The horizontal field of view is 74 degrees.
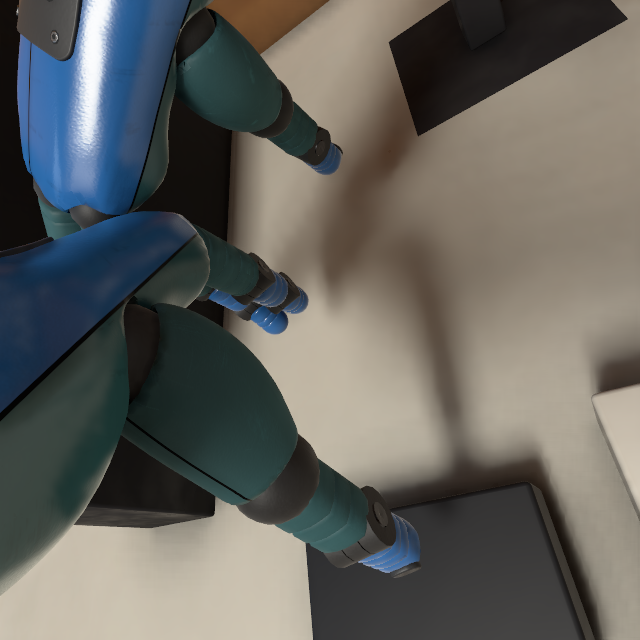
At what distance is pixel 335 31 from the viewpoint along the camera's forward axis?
1.360ft

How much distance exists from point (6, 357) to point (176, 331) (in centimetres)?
3.0

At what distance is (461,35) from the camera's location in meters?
0.31

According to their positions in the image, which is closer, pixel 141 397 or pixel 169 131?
pixel 141 397

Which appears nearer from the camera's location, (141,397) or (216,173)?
(141,397)

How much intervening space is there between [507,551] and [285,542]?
11.9cm

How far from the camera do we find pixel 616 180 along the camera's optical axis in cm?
20.6

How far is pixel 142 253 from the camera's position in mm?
96

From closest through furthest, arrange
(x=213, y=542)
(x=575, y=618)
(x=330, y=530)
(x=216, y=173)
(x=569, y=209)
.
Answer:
(x=330, y=530)
(x=575, y=618)
(x=569, y=209)
(x=213, y=542)
(x=216, y=173)

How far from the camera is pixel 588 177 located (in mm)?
214

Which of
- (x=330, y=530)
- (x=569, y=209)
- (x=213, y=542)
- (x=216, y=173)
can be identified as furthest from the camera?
(x=216, y=173)

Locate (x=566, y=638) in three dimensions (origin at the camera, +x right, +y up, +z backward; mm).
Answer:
(76, -98, -131)

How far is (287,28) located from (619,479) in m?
0.51

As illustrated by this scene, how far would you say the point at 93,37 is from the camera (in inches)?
4.31

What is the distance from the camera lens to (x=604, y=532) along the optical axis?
0.16 metres

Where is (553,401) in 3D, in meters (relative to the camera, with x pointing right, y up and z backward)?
(0.100, -0.035, -0.183)

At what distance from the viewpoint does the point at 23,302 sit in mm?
63

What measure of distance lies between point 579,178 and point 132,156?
210mm

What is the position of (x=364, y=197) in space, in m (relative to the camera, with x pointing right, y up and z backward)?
(0.031, 0.086, -0.298)

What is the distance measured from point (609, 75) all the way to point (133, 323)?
278 millimetres

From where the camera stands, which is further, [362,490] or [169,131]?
[169,131]

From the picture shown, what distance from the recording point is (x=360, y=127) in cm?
33.2

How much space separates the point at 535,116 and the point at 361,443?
0.692 feet
